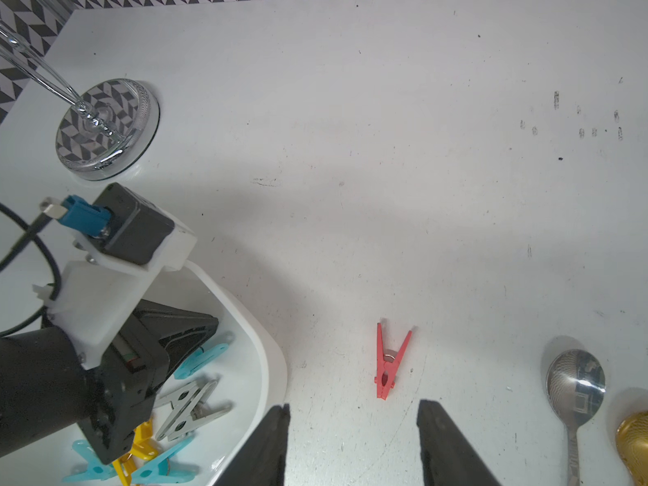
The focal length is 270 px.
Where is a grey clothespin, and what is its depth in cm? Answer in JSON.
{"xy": [186, 418], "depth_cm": 24.3}
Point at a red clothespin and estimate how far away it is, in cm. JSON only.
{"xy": [385, 367], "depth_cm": 22.5}
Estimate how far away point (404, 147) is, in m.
0.29
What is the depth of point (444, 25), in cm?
33.5
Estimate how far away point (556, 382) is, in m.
0.20
